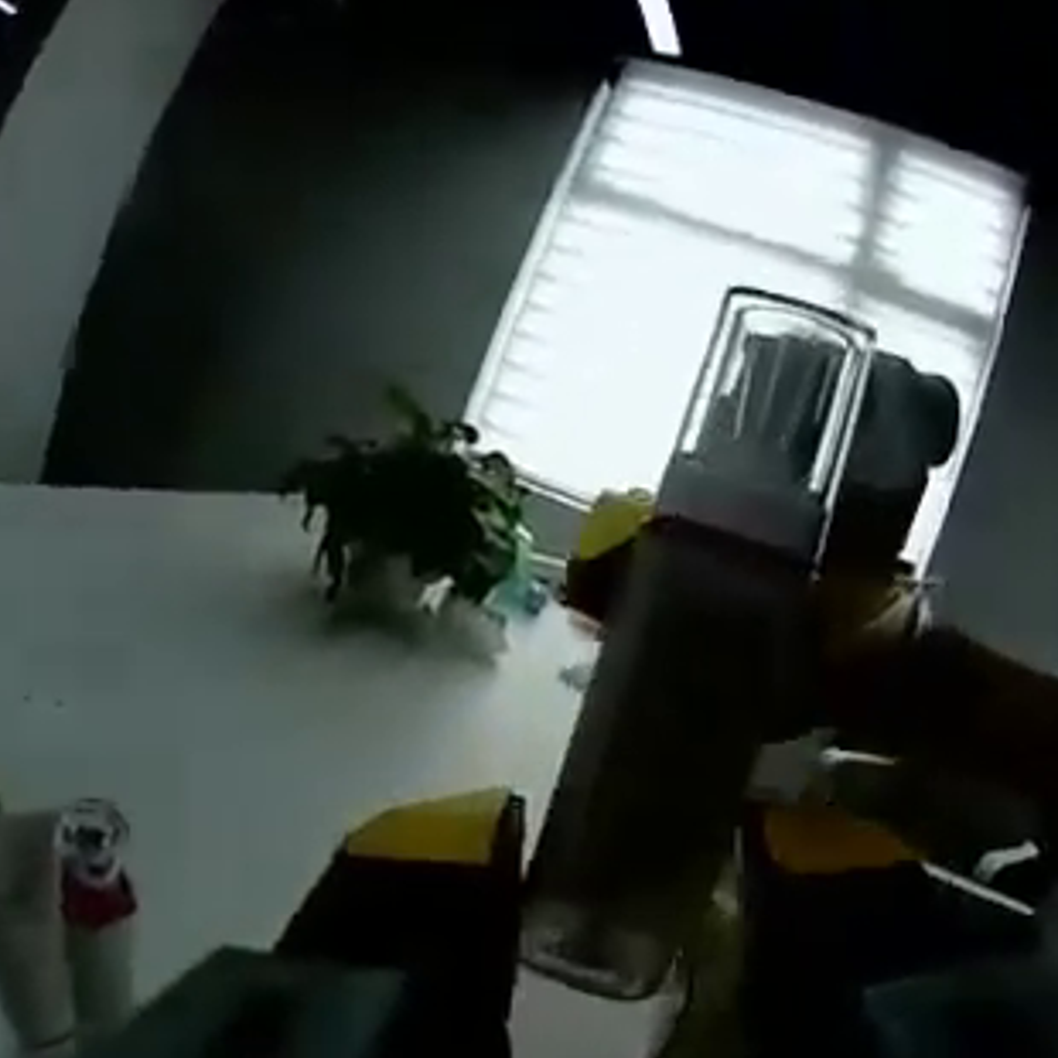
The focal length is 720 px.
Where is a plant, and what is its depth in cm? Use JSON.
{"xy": [421, 496], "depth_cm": 105.6}
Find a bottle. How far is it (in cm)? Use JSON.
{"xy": [708, 629], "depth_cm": 10.2}
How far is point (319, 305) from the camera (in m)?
2.711
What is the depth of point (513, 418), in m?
2.696
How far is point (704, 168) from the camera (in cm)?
260.4
